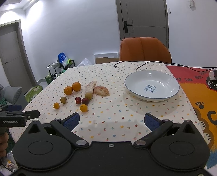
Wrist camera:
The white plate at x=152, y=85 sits 386mm from the camera.
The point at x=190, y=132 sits 62mm from the camera.
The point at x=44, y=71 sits 2254mm from the camera.
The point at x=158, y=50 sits 758mm from the camera.
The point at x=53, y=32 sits 1664mm from the camera.
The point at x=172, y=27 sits 1192mm from the camera.
